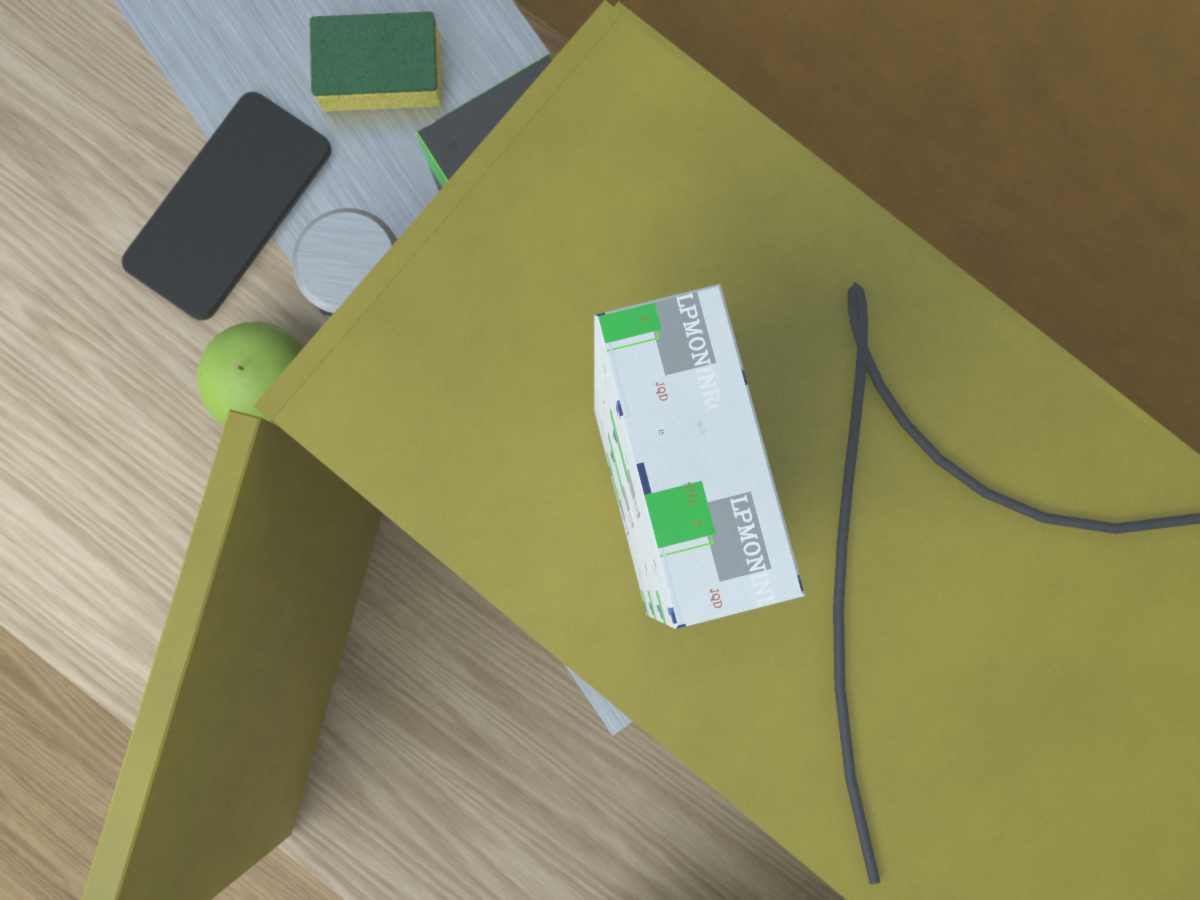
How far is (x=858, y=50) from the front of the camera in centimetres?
124.6

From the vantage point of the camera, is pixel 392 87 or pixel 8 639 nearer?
pixel 392 87

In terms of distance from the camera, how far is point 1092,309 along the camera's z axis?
4.578ft

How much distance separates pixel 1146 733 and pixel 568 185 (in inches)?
13.04

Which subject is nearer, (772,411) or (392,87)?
(772,411)

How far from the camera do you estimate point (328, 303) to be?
71.3 centimetres

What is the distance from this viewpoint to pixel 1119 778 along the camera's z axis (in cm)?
48.5

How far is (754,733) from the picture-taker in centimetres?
48.6

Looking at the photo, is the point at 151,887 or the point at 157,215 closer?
the point at 151,887

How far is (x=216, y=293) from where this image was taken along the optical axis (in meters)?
0.829

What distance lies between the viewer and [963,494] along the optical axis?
498mm

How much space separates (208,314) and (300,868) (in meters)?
1.027

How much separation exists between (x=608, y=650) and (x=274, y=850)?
4.222 ft

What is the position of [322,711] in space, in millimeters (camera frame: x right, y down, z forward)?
(-184, 173, 789)

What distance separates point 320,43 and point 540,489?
1.553 feet

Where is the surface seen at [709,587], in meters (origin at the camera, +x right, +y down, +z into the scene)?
(0.029, 0.037, 0.317)

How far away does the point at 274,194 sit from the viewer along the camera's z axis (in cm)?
83.8
